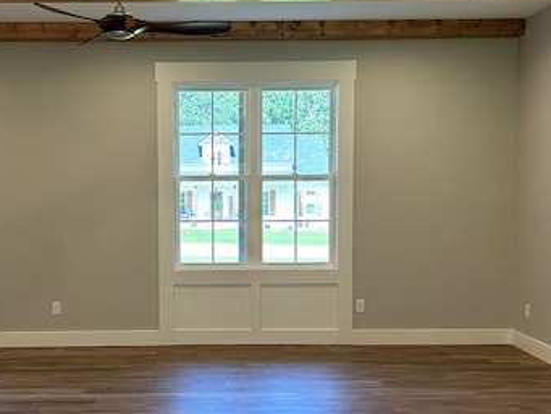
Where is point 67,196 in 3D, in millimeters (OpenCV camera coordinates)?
(-1960, -101, 6042)

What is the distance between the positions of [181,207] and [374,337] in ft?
7.26

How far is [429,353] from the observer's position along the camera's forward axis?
607 centimetres

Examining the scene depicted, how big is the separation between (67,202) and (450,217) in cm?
362

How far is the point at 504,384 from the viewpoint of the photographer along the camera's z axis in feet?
16.7

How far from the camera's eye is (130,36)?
13.9ft

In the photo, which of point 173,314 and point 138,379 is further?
point 173,314

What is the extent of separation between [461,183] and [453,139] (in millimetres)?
417

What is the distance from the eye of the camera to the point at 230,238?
6419 mm

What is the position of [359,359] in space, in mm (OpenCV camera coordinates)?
(714, 1320, 5772)

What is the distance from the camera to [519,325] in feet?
21.0

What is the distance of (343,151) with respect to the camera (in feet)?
20.8

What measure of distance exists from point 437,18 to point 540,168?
1.61m

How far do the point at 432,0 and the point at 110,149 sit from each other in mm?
3032

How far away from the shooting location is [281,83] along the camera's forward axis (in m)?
6.36

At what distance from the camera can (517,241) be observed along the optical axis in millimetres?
6477

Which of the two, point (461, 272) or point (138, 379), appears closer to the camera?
point (138, 379)

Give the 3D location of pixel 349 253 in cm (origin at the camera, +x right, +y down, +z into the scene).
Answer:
(69, 44, 636)

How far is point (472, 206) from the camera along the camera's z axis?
6.50 meters

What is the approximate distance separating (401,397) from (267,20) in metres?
3.40

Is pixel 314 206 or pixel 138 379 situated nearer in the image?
pixel 138 379
